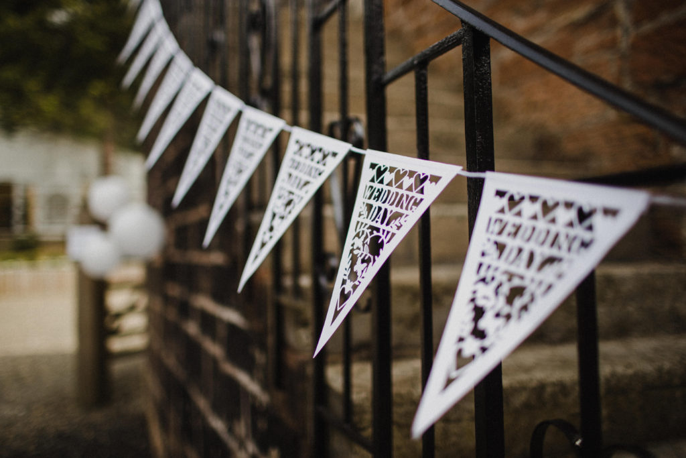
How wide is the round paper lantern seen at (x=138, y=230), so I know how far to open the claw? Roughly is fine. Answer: The round paper lantern seen at (x=138, y=230) is roughly 0.3 meters across.
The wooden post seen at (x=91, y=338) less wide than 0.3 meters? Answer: yes
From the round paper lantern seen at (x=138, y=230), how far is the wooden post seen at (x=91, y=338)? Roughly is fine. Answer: Taking depth into account, the round paper lantern seen at (x=138, y=230) and the wooden post seen at (x=91, y=338) are 0.8 meters apart.
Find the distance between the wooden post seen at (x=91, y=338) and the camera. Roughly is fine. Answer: Seen from the camera, the wooden post seen at (x=91, y=338) lies at a depth of 2.6 meters.
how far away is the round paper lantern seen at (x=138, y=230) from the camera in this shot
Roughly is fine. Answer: Along the camera's viewing axis, the round paper lantern seen at (x=138, y=230) is 2.2 meters out.
